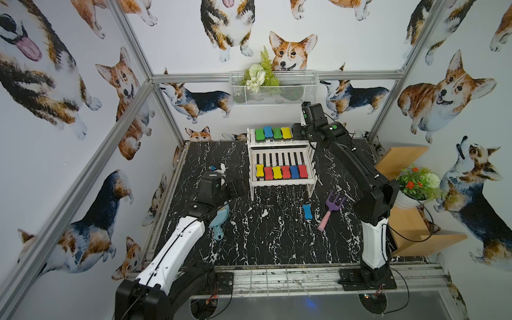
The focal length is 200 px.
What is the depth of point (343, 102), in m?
1.094
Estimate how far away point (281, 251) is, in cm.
82.8
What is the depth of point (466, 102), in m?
0.683
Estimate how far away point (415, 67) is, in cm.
90.0
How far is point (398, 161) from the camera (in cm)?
88.4
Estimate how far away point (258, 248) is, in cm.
83.6
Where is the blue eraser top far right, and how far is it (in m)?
(308, 215), 0.918 m
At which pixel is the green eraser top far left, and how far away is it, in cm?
(259, 135), 86.9 cm
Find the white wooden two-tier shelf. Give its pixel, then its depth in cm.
(275, 159), 97.8 cm
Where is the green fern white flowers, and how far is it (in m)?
(256, 74), 0.814 m
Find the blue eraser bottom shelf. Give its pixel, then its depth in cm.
(294, 174), 89.6 cm
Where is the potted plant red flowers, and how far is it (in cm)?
(421, 185), 76.7 cm
